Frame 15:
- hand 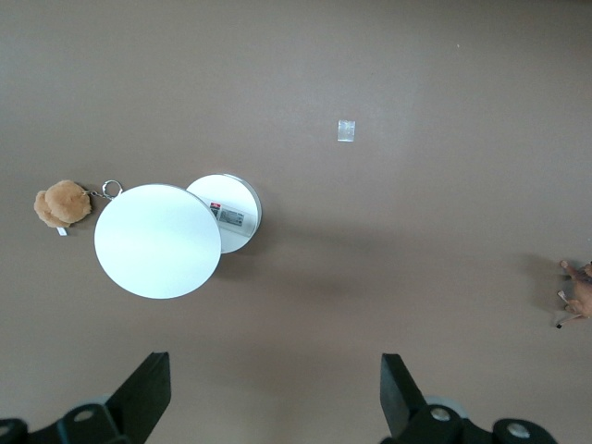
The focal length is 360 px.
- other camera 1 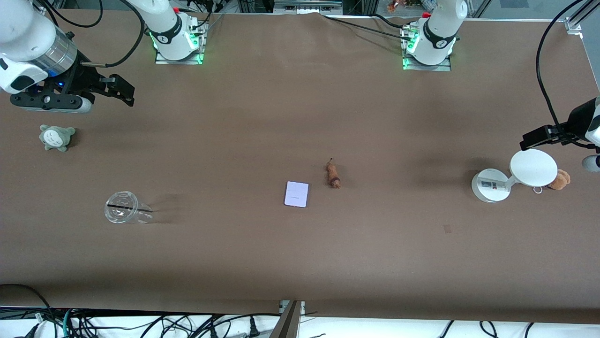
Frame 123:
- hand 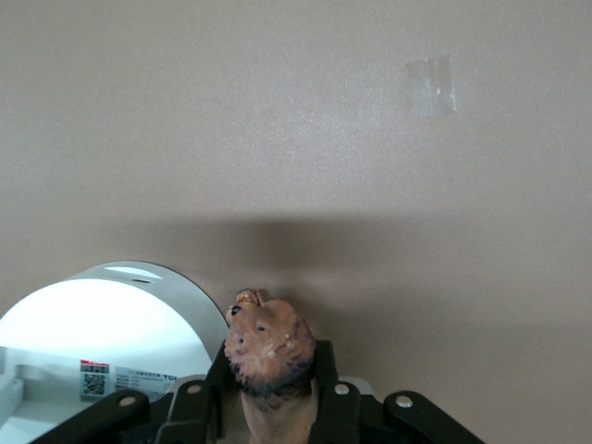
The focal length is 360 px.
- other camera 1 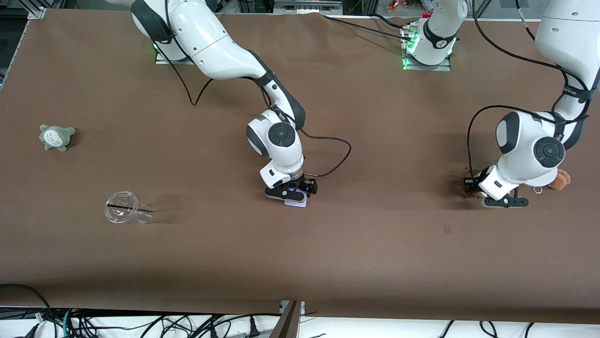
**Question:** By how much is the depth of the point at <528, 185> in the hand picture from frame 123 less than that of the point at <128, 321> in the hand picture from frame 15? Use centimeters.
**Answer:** 41.1 centimetres

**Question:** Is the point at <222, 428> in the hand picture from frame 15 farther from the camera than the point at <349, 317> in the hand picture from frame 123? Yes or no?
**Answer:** yes

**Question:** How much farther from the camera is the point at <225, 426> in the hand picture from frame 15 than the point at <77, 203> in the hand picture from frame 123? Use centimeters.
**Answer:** 43.8 centimetres

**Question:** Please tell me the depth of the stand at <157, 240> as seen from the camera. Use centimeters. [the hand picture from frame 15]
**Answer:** 34.6 centimetres

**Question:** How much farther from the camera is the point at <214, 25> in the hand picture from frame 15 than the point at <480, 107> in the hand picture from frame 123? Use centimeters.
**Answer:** 32.3 centimetres

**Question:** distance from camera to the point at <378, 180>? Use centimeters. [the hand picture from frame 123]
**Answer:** 19.1 centimetres

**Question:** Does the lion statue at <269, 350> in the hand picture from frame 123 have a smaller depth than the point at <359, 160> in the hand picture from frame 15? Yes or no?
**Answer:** yes

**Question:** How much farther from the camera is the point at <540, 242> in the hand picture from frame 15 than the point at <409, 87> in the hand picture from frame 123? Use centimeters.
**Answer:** 36.9 centimetres

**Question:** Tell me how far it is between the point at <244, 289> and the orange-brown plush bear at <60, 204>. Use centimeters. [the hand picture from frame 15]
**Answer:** 29.9 centimetres

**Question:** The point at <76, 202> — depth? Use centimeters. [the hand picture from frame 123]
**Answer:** 19.6 centimetres

